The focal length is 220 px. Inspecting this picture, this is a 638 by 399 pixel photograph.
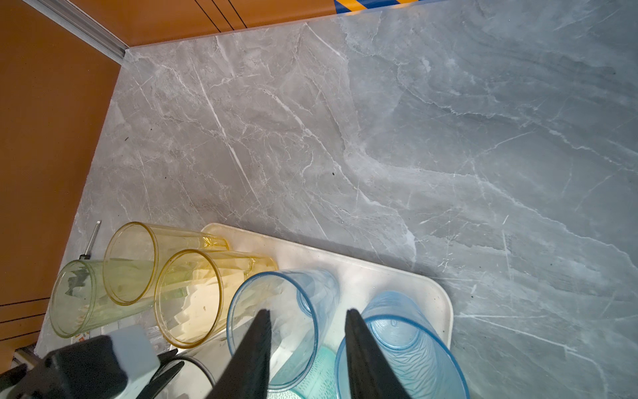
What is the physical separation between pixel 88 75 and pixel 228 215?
1.884ft

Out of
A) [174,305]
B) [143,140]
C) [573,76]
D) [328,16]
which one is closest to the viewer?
[174,305]

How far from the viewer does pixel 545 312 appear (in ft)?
0.77

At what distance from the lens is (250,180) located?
1.268ft

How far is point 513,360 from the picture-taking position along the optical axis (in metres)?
0.24

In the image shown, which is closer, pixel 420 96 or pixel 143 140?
pixel 420 96

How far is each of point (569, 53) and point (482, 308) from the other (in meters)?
0.30

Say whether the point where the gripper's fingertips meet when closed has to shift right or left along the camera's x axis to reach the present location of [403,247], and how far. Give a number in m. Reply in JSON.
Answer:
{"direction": "right", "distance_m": 0.120}

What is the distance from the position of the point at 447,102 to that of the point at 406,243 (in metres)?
0.19

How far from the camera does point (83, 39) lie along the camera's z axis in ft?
1.85

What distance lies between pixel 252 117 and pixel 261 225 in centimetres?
18.7

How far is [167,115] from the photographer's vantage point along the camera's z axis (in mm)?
489

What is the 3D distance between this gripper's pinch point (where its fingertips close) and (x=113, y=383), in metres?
0.10

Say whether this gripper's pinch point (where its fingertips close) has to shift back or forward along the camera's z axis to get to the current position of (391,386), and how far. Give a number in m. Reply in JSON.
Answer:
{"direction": "back", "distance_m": 0.036}

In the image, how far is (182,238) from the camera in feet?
0.91

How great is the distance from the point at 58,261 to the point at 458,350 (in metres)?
0.80

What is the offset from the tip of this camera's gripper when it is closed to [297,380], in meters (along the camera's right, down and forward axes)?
(-0.009, 0.081, 0.073)

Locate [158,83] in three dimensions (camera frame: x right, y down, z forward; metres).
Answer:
(-0.356, -0.236, 0.520)

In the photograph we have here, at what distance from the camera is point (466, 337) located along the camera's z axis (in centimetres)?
25.2

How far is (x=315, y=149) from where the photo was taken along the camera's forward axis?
358mm

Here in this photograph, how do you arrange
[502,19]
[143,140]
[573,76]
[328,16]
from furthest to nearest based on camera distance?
[143,140] > [328,16] > [502,19] > [573,76]

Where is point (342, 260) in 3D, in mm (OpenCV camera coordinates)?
(42, 86, 307)

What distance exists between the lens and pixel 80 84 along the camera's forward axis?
569 millimetres

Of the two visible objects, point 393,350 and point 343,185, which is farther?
point 343,185

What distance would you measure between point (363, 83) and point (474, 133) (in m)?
0.17

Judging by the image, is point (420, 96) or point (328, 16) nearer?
point (420, 96)

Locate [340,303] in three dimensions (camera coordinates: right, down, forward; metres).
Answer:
(0.039, 0.138, 0.298)
